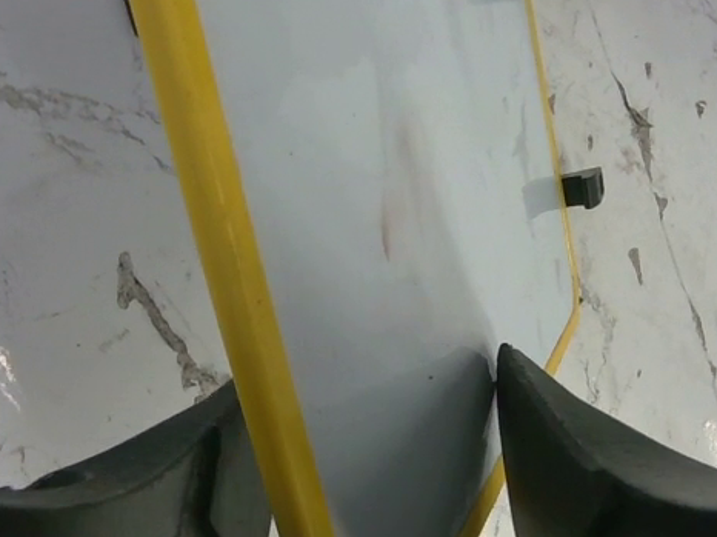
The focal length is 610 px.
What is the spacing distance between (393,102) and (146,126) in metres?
0.120

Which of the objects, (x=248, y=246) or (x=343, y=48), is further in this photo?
(x=343, y=48)

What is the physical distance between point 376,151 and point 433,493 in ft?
0.212

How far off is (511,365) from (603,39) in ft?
0.746

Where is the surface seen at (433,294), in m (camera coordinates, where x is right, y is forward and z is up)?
(0.016, 0.125, -0.006)

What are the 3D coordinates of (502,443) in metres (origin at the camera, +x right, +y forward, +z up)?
(0.033, 0.136, -0.040)

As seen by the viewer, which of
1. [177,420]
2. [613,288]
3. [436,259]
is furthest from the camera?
[613,288]

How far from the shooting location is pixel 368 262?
106 millimetres

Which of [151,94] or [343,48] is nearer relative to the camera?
[343,48]

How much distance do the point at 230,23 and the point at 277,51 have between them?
10 millimetres

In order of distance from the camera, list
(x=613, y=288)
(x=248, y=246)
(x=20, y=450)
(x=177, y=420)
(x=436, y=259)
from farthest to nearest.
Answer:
(x=613, y=288) → (x=20, y=450) → (x=436, y=259) → (x=177, y=420) → (x=248, y=246)

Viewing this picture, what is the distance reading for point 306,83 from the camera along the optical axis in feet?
0.318

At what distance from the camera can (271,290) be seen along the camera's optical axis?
8.2 cm

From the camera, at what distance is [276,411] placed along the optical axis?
0.260ft

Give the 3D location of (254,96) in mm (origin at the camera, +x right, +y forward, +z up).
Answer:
(-14, 85, 24)

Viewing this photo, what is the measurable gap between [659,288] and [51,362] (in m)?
0.288

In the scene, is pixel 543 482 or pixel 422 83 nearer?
pixel 543 482

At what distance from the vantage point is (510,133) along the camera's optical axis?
0.190 m

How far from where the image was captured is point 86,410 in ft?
0.683

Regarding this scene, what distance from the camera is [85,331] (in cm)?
20.7

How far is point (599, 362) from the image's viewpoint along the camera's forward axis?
0.991 feet

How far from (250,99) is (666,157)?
0.967 feet

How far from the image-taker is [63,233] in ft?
0.666
